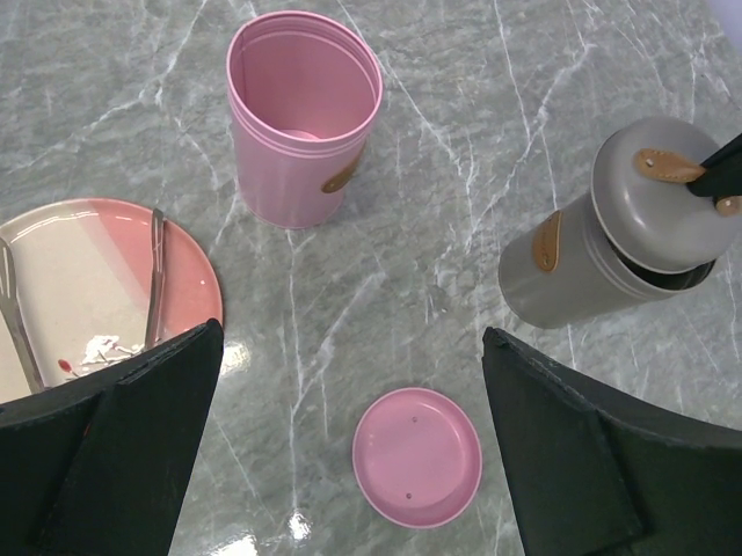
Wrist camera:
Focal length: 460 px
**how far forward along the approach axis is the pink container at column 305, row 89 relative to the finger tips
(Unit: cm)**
Something like 28.6 centimeters.

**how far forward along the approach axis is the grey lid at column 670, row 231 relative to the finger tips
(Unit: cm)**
Something like 12.9 centimeters.

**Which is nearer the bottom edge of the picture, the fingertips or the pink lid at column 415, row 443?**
The pink lid at column 415, row 443 is nearer the bottom of the picture than the fingertips.

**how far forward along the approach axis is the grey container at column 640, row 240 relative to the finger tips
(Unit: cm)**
Something like 12.8 centimeters.

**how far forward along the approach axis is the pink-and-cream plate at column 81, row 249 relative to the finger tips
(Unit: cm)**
Something like 17.9 centimeters.

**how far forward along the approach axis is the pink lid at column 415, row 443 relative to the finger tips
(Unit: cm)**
Something like 6.4 centimeters.

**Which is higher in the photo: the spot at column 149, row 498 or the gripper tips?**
In the photo, the gripper tips appear higher than the spot at column 149, row 498.

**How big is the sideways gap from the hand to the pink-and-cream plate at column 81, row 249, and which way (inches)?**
Maybe 9.5 inches to the left.

